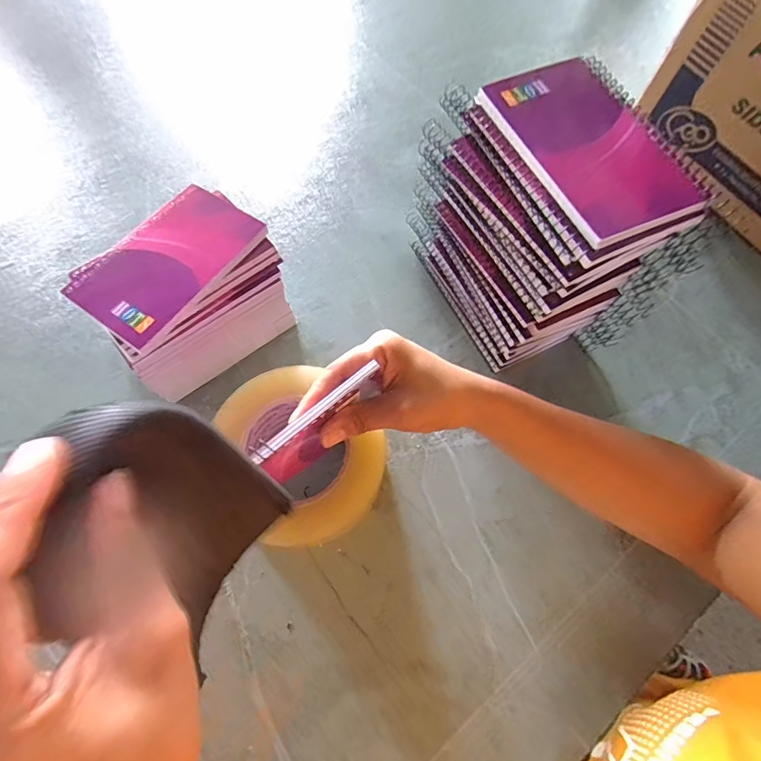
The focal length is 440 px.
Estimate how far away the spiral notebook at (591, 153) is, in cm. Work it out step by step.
Opposite edges: (532, 69), (655, 227)
Actual size ≈ 11.9 cm
Size in the image = √((655 − 532)² + (227 − 69)²) = 200 px
Distance = focal length × actual size ÷ size in the image = 440 × 11.9 ÷ 200 = 26.2 cm
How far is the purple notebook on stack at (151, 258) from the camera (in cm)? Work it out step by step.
Opposite edges: (225, 197), (100, 324)
Actual size ≈ 13.2 cm
Size in the image = √((225 − 100)² + (324 − 197)²) = 178 px
Distance = focal length × actual size ÷ size in the image = 440 × 13.2 ÷ 178 = 32.6 cm
